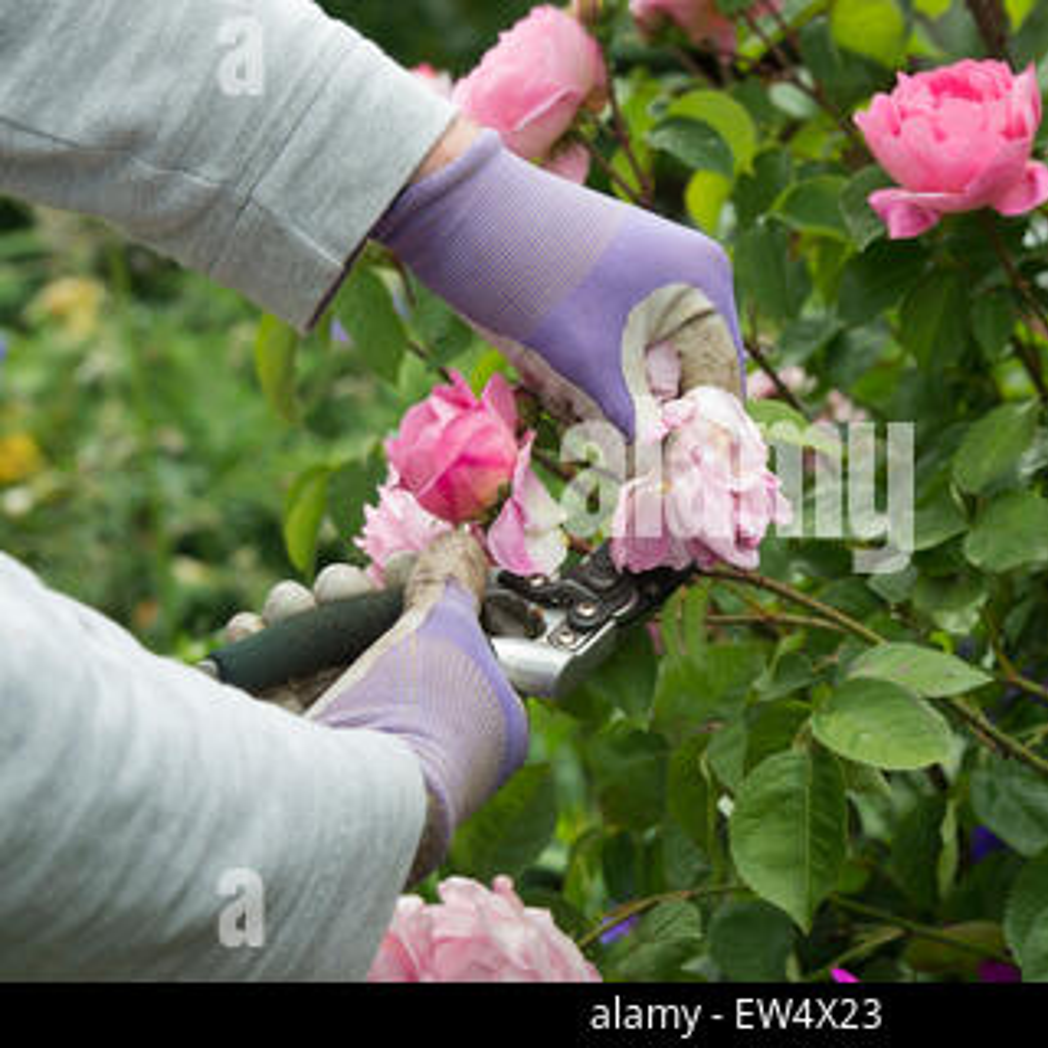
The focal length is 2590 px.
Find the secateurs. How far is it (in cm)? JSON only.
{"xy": [509, 617], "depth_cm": 112.2}
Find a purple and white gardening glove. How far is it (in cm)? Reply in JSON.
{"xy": [568, 283], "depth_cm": 110.5}
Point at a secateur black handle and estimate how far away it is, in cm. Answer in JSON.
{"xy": [309, 640], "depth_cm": 107.7}
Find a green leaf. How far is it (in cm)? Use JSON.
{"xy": [790, 830], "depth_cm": 110.1}
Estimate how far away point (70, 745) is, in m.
0.870
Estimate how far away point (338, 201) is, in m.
1.077
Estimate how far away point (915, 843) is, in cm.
133.3
